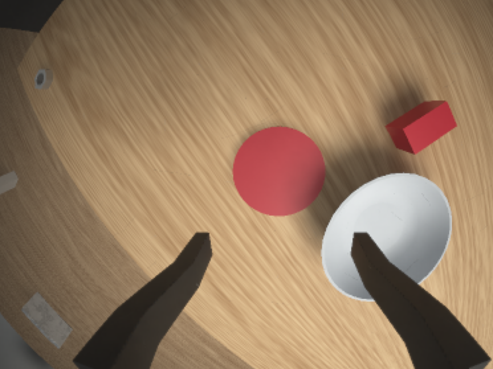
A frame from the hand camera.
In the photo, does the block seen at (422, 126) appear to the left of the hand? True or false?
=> false
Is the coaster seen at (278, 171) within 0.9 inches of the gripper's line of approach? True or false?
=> true
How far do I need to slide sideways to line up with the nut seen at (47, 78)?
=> The left/right displacement of the nut seen at (47, 78) relative to the tool tip is 11.3 inches left.
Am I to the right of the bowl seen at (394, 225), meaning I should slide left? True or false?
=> false
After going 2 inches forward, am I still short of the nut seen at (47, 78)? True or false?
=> true
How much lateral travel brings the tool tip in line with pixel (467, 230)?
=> To line the gripper up with pixel (467, 230), it needs to move 10.1 inches right.
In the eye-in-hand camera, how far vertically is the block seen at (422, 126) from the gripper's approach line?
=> According to the wrist camera, the block seen at (422, 126) sits relative to the claw's center line at 2.5 inches up.
